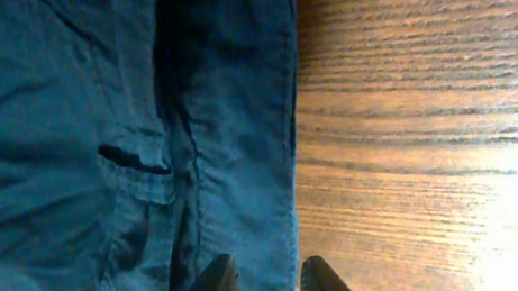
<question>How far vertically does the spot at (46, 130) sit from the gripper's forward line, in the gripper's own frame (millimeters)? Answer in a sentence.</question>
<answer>I'd say 9 mm up.</answer>
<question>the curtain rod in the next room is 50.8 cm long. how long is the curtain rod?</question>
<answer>50.8 cm</answer>
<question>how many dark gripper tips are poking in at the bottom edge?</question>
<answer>two</answer>
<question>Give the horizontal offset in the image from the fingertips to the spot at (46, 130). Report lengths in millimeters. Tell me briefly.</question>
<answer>Something like 97 mm to the left.</answer>
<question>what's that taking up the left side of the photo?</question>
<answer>it's a piece of dark blue fabric with stitched seams, probably some clothing.</answer>
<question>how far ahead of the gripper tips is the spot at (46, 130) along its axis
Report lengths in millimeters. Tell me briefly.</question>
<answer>Estimated 73 mm.</answer>
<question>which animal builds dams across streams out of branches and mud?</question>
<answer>beavers build dams out of branches and mud.</answer>
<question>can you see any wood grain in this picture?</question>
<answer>yes, there's wood grain showing on the surface.</answer>
